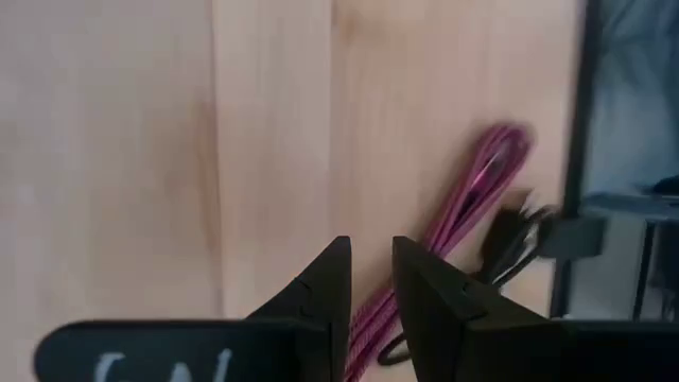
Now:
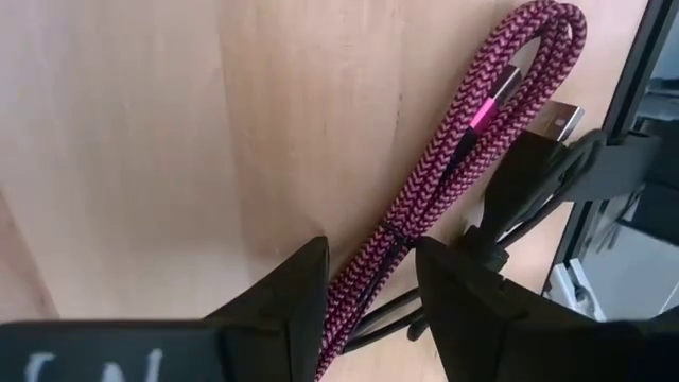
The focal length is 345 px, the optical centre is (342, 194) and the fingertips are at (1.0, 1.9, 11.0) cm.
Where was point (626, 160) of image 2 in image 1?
[580, 231]
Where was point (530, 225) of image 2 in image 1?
[516, 271]
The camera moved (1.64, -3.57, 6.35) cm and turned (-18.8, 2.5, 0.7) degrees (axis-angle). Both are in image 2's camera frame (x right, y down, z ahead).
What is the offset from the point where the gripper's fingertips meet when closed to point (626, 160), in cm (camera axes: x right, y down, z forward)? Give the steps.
Match in image 1: (580, 231)
Lens distortion: small
Without the rotation = (580, 231) rotated by (18.8, -2.5, -0.7) degrees = (563, 114)
Parallax in x = 563 − 626 = -63 px
Pixels from centre = 563 − 342 = 221 px
Depth = (focal length × move right − pixels from centre × move ahead) / parallax = (345 × 1.64 − 221 × 6.35) / (-63) = (565.8 − 1403.35) / (-63) = -837.55 / (-63) = 13.3 cm
Right of the camera = (x − centre x) × depth / focal length = (626 − 342) × 13.3 / 345 = 10.9 cm
Down from the camera = (y − centre y) × depth / focal length = (160 − 194) × 13.3 / 345 = -1.3 cm
From the fingertips = (right, down, depth) − fingertips = (10.9, -1.3, 13.3) − (1.0, 1.9, 11.0) = (9.9, -3.2, 2.3) cm
If I closed now, would that point be between the fingertips? no
